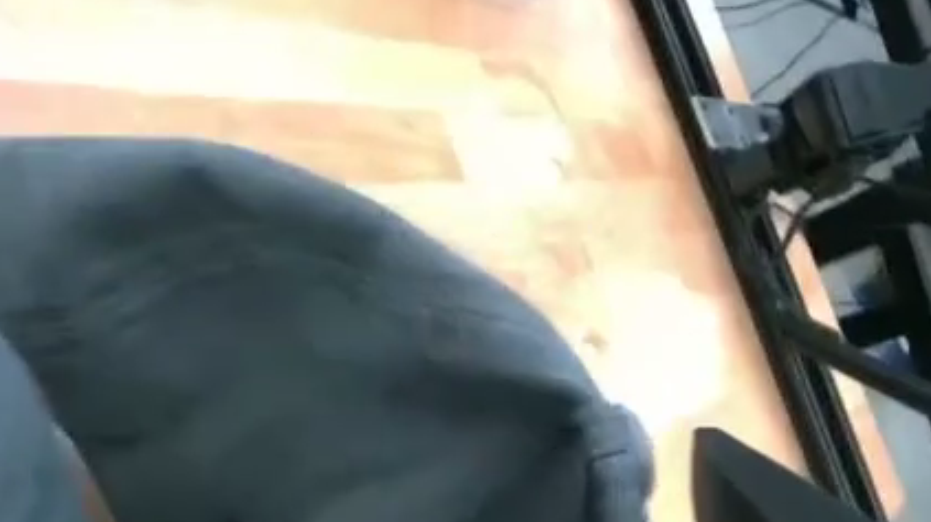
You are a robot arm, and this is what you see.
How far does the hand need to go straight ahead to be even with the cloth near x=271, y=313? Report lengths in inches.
Moving straight along its axis, the tool tip reaches the level of the cloth near x=271, y=313 after 1.5 in.
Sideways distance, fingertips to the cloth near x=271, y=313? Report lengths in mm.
Centering the tool tip on the cloth near x=271, y=313 calls for a sideways translation of 69 mm to the left.
